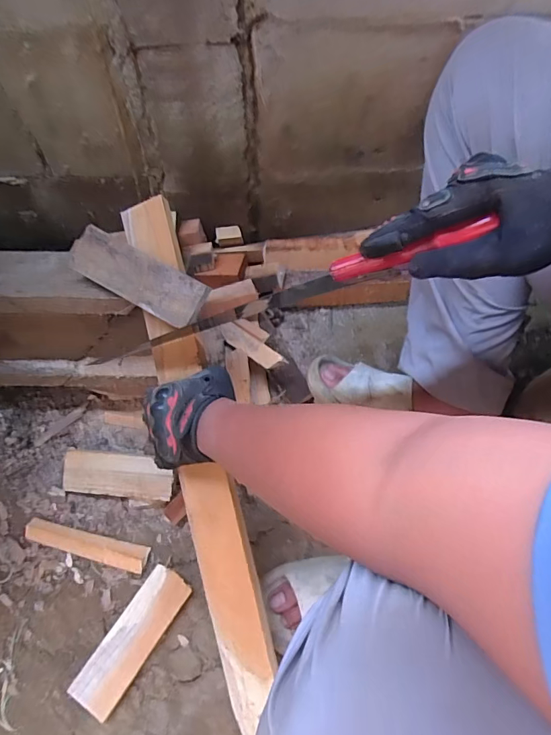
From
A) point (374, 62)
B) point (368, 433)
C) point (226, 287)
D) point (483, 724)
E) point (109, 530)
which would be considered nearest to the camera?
point (483, 724)

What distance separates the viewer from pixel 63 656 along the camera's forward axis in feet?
1.87

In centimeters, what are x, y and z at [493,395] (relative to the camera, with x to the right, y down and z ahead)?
(29.6, 3.8, 58.9)

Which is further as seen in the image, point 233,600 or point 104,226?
point 104,226

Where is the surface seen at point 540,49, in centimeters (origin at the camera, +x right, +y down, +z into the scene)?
(27.2, -32.6, 44.5)

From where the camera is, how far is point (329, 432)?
26.5 centimetres

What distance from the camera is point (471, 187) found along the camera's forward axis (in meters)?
0.32

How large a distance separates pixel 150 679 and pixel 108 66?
78.5cm

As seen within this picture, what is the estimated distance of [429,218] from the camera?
0.33 meters

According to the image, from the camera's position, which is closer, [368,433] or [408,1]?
[368,433]

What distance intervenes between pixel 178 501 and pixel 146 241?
1.165 ft

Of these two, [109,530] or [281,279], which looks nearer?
[109,530]

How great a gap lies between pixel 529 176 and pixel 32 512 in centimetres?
72.4

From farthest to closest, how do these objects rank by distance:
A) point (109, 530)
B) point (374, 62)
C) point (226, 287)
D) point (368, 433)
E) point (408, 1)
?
point (226, 287), point (109, 530), point (374, 62), point (408, 1), point (368, 433)

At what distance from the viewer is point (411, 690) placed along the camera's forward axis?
6.08 inches

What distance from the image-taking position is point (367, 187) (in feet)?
2.31

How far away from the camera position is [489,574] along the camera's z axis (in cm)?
14.6

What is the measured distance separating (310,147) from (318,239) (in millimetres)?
148

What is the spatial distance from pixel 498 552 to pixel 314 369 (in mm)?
511

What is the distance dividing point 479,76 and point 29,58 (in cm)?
53.6

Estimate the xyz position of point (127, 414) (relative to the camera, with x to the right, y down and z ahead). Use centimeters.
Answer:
(-24.3, 7.6, 71.0)

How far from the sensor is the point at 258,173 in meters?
0.68

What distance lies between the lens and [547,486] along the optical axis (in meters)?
0.15
